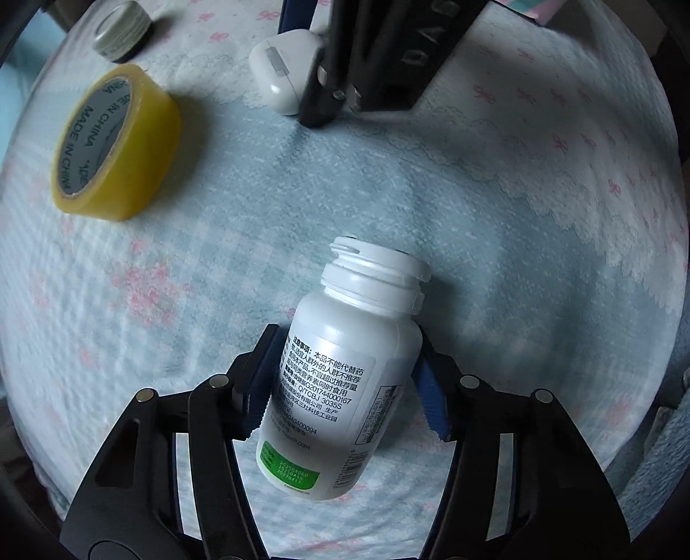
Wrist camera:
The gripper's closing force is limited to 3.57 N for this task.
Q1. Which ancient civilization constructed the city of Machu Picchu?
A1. Machu Picchu was constructed by the Inca civilization.

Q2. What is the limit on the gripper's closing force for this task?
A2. The closing force is limited to 3.57 N.

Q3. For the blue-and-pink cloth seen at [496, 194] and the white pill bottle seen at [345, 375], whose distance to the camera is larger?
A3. The blue-and-pink cloth

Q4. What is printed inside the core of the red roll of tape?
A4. The tape is yellow; its core reads "MADE IN CHINA".

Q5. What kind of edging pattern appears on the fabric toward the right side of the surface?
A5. The fabric displays a scalloped, lace-like border.

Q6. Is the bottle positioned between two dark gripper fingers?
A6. Yes, the bottle is situated between the two dark gripper fingers.

